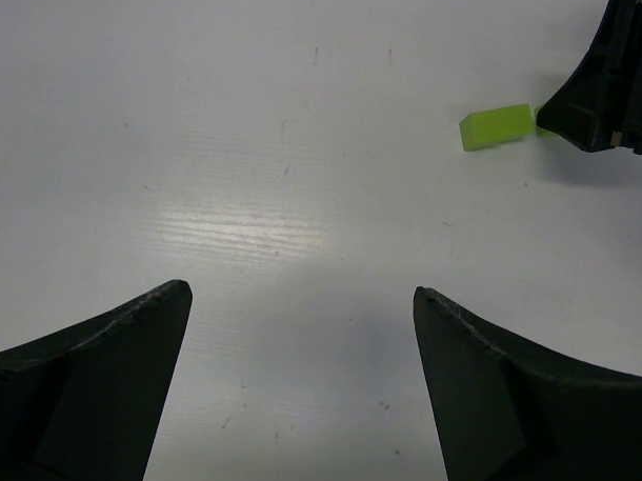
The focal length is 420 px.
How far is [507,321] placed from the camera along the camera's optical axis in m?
0.350

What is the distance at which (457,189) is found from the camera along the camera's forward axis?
1.165 ft

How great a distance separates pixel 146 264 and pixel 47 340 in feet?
0.865

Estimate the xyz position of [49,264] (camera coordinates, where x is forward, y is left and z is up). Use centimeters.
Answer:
(33.6, 22.5, -2.0)

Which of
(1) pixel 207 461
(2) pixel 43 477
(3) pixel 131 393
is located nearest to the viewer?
(2) pixel 43 477

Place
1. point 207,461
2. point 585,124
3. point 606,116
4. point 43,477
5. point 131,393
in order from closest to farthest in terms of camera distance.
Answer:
1. point 43,477
2. point 131,393
3. point 606,116
4. point 585,124
5. point 207,461

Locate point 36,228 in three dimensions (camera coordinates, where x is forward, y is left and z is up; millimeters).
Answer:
(337, 237, 10)

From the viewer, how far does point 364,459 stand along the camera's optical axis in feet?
1.110

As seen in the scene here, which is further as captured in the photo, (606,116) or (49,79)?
(49,79)

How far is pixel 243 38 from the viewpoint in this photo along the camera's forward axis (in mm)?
355

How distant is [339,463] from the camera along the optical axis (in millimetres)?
337

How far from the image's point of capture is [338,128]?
35.4 cm

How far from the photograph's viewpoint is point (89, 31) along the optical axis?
0.349 m

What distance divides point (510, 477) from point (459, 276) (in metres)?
0.287

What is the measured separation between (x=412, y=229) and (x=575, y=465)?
0.297 metres

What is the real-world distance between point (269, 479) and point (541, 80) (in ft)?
1.352

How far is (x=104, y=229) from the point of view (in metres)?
0.340

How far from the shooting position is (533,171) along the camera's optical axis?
35.9cm

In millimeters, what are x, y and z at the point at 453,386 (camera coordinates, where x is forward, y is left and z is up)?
(106, -34, -38)

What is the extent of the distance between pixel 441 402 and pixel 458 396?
0.050 ft

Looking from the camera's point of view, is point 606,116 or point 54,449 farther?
point 606,116

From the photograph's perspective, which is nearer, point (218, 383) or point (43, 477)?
point (43, 477)

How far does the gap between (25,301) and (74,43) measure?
0.221 metres
